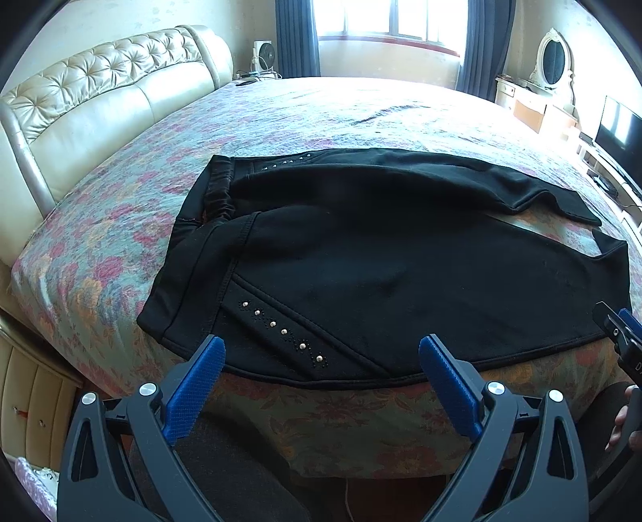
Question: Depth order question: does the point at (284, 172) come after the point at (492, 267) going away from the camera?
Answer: Yes

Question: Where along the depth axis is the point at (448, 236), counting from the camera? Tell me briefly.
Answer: Close to 0.266 metres.

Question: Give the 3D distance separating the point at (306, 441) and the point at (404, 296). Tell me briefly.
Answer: Estimated: 0.164 metres.

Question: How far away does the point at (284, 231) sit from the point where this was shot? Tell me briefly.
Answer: Looks like 0.261 metres.

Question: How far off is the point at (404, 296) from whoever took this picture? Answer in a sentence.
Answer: The point at (404, 296) sits about 0.217 metres away.

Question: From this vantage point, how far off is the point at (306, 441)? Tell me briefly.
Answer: Maybe 0.189 metres.

